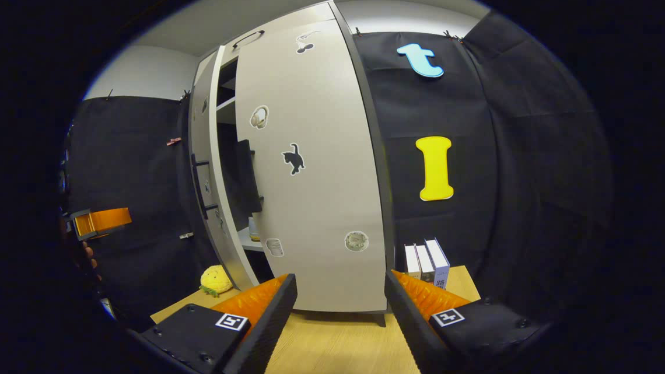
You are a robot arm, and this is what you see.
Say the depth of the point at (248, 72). 32 centimetres
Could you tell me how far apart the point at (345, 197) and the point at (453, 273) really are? 63 centimetres
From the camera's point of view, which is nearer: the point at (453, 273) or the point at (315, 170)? The point at (315, 170)
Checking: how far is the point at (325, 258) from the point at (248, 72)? 50 centimetres
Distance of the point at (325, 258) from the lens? 35 centimetres
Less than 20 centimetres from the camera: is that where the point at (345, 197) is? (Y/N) N
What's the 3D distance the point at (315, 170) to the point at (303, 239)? 15 centimetres
